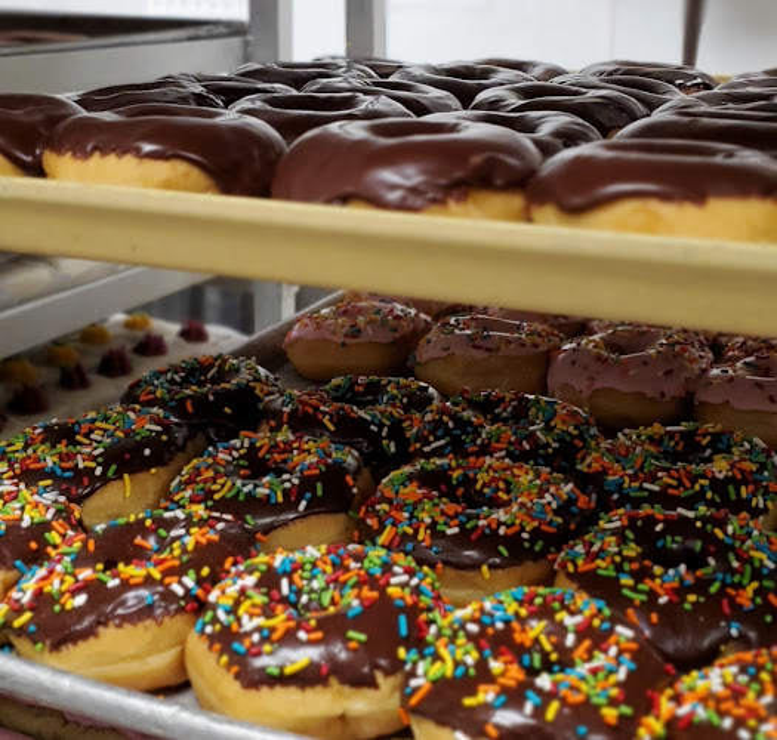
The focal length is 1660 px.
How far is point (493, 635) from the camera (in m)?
0.66
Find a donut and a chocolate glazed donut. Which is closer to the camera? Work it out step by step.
Donut: at (412, 166), depth ≈ 60.6 cm
Chocolate glazed donut: at (317, 110), depth ≈ 74.7 cm
Comparison: 60.6 < 74.7
Closer to the camera: donut
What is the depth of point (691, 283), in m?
0.56
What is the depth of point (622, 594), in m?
0.69
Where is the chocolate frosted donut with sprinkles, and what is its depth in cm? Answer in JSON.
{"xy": [475, 520], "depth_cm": 74.9}
